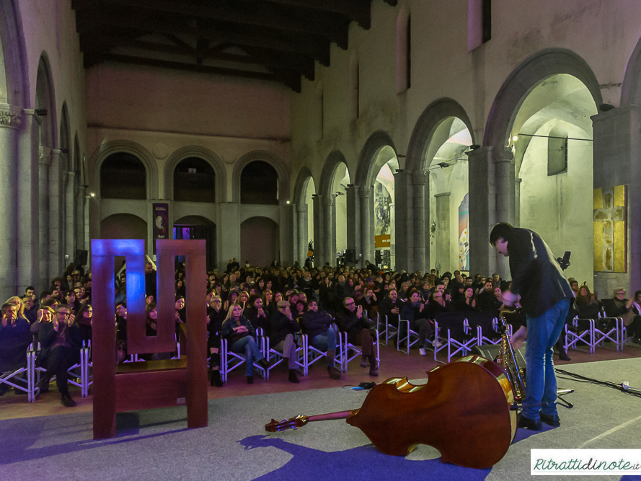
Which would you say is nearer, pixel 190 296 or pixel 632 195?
pixel 190 296

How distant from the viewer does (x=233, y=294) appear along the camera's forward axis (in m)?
6.99

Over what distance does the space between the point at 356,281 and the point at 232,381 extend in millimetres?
6675

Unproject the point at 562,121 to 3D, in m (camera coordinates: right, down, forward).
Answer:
(8.56, -4.22, 16.93)

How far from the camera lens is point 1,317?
19.2ft

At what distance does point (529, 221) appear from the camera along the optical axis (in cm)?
1876

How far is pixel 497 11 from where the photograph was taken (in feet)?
39.5

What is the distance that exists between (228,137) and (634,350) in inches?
853

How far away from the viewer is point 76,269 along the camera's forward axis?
15044mm

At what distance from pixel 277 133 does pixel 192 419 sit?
78.7ft

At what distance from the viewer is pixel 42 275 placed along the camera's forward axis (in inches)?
484

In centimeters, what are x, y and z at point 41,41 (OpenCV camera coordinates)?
(-632, -451, 1051)

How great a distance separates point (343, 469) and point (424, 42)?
1440 centimetres

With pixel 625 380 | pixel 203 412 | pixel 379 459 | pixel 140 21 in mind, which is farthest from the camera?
pixel 140 21

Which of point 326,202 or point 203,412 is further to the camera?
point 326,202

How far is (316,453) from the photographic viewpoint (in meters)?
3.43

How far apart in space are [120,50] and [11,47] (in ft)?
55.9

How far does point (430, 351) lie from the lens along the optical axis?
27.6ft

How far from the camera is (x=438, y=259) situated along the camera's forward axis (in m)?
23.3

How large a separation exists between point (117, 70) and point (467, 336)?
908 inches

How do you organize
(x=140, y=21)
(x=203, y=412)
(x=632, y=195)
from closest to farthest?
(x=203, y=412) → (x=632, y=195) → (x=140, y=21)

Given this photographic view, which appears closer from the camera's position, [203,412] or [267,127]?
[203,412]

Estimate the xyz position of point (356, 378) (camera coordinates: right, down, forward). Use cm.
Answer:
(49, 190, 648)
